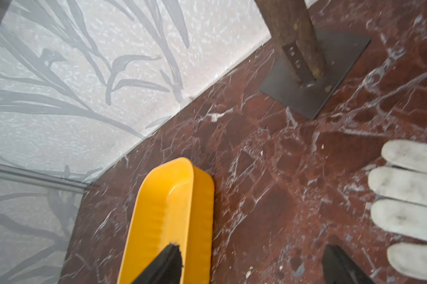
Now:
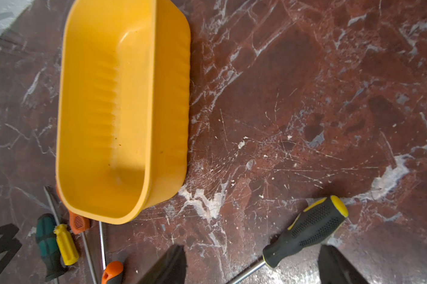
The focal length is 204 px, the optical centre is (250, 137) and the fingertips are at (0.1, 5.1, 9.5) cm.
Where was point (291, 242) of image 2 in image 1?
out of view
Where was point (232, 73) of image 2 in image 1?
[240, 215]
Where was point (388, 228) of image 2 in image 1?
out of view
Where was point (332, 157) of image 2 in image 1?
out of view
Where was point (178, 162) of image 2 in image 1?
out of view
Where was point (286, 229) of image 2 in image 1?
out of view
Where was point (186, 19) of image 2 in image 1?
[211, 178]
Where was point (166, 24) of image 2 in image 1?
[199, 188]
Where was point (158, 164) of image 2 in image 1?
out of view
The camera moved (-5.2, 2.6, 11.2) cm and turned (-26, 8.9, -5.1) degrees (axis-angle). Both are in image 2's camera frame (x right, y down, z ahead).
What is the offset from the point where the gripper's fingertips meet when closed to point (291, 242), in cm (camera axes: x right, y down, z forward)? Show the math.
Match in image 1: out of view, so can't triangulate
Depth by eye ≈ 17.1 cm
Right of the camera ≈ 3.5 cm
Down from the camera ≈ 8.3 cm
Offset = (right, down, depth) − fingertips = (3.5, 8.3, 17.1) − (0.1, 5.1, 9.5) = (3.4, 3.2, 7.6) cm
Would the fingertips close on that exact spot? no
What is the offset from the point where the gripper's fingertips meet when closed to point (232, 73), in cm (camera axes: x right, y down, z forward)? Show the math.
Match in image 1: (240, 215)
Lens distortion: small, but non-square pixels can throw off triangulation
Depth by eye ≈ 22.7 cm
Right of the camera ≈ -2.0 cm
Down from the camera ≈ -6.6 cm
Offset = (right, down, depth) − fingertips = (-2.0, -6.6, 22.7) − (0.1, 5.1, 9.5) = (-2.1, -11.7, 13.2) cm
Would the fingertips close on that exact spot? no
